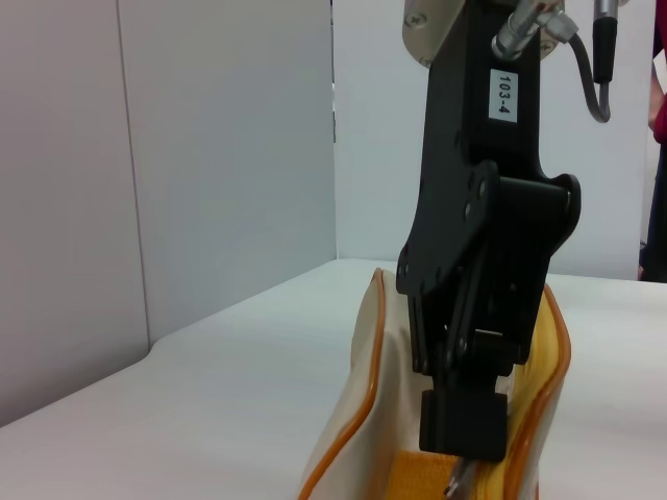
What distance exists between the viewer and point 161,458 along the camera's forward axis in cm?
38.9

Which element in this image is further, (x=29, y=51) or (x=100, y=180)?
(x=100, y=180)

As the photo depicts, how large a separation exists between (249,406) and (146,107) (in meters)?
0.286

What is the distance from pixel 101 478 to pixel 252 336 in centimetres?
24.6

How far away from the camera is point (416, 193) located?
0.885 m

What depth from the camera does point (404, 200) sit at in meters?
0.896

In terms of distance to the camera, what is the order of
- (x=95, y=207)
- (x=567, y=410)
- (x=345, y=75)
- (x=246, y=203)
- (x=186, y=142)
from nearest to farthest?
(x=567, y=410)
(x=95, y=207)
(x=186, y=142)
(x=246, y=203)
(x=345, y=75)

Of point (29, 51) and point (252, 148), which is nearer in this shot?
point (29, 51)

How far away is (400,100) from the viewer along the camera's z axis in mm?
879

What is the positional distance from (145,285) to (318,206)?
35.7 cm

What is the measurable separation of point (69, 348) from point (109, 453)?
0.137 metres

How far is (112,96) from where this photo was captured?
0.534 meters

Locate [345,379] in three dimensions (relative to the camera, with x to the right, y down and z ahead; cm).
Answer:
(1.5, 9.9, 49.7)

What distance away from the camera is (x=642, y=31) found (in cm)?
75.7

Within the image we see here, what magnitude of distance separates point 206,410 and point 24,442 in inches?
4.60

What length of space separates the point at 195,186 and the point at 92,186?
0.134m

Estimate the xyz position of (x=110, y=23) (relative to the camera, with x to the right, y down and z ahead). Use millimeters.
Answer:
(-177, -190, 528)

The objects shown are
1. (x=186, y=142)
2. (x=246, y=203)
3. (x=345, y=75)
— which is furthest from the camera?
(x=345, y=75)

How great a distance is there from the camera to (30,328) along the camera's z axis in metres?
0.474

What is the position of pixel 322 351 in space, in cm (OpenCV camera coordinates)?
(-0.3, 8.7, 56.0)

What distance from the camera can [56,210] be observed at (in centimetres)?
48.9

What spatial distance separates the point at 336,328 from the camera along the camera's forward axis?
0.620 metres

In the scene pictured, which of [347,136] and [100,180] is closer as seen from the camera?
[100,180]
